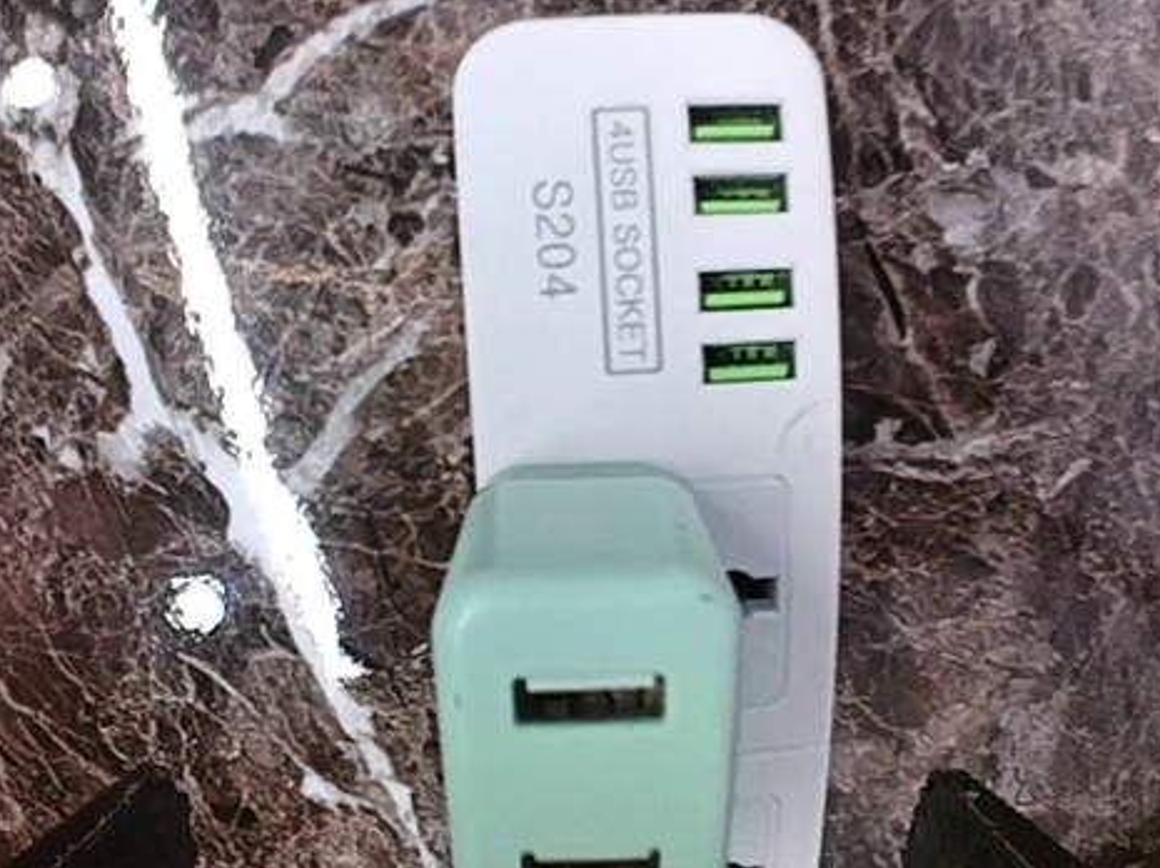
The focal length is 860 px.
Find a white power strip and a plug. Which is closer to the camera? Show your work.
White power strip: pixel (637, 168), depth ≈ 10.5 cm
Plug: pixel (587, 707), depth ≈ 6.8 cm
Comparison: 6.8 < 10.5
Closer: plug
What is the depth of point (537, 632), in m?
0.066
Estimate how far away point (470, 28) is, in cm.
13.2
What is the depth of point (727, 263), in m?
0.106
